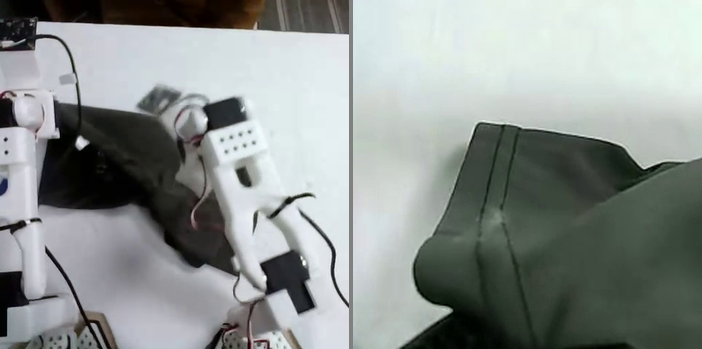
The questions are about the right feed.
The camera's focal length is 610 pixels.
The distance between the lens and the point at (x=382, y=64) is 0.289 m.
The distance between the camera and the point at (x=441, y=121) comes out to 0.282 m.
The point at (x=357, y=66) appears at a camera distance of 0.289 m.
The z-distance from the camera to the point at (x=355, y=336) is 0.265 m.
